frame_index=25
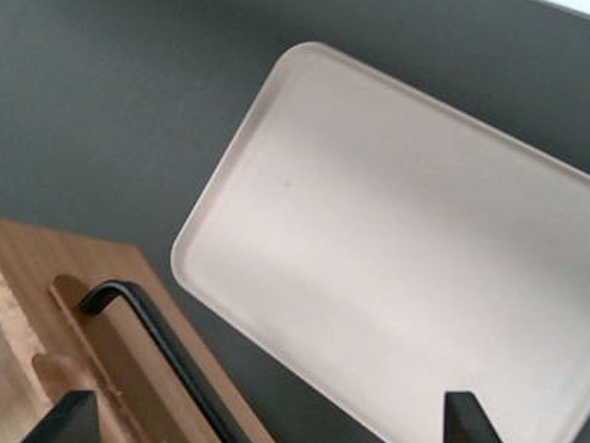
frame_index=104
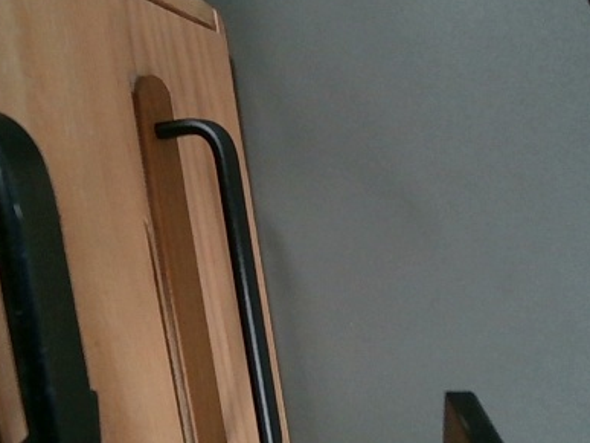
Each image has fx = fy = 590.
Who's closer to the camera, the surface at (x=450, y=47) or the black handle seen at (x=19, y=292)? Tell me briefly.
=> Pretty sure it's the black handle seen at (x=19, y=292).
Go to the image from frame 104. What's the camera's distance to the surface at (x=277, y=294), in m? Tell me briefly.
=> Around 0.389 m.
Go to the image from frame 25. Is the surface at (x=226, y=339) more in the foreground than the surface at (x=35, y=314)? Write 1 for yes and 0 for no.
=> 0
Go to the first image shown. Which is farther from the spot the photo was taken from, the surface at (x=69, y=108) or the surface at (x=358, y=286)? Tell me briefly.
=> The farther one is the surface at (x=69, y=108).
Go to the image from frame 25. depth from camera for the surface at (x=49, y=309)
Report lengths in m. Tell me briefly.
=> The depth is 0.275 m.
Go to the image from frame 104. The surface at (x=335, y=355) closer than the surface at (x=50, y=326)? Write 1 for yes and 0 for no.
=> 0
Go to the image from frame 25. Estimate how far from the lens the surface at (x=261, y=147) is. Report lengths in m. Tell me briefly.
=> Somewhere near 0.565 m.
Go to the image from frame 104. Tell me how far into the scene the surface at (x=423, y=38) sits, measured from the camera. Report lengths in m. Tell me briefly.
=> Depth: 0.346 m.
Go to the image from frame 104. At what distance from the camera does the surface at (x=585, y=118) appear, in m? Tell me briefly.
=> 0.331 m, roughly.
